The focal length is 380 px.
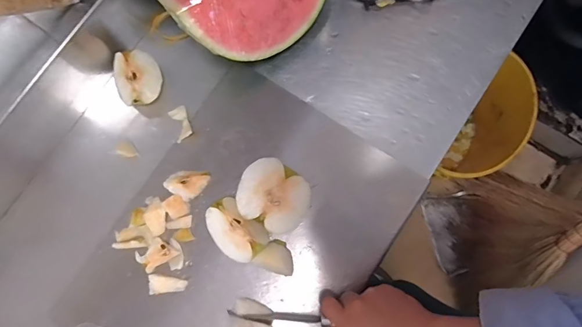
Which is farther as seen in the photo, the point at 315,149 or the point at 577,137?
the point at 577,137

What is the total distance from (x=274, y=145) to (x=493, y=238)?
92.3 cm

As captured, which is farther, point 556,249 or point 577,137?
point 577,137

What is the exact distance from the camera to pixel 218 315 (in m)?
0.45

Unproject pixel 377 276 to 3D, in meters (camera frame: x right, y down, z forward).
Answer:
(0.270, 0.356, 1.176)

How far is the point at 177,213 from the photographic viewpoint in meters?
0.46

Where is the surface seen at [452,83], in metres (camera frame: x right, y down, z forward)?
(0.212, -0.105, 0.492)

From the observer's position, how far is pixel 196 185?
1.536ft

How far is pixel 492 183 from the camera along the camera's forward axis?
3.787ft

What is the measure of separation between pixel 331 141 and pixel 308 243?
0.431ft

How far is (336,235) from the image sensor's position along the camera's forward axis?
18.23 inches

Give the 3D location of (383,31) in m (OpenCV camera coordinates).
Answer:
(0.125, -0.179, 0.505)

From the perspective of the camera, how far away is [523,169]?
122.7cm

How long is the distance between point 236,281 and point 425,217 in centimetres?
92.7

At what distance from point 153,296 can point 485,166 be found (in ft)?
3.52

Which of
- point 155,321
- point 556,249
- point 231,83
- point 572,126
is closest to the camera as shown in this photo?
point 155,321

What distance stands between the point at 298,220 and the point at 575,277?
0.86 m

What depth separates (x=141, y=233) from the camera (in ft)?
1.51

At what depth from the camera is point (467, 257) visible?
1170 millimetres

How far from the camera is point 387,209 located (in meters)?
0.46

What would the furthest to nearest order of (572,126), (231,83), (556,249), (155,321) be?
(572,126)
(556,249)
(231,83)
(155,321)

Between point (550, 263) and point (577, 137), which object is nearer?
point (550, 263)

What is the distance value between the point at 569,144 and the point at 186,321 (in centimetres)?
122.8
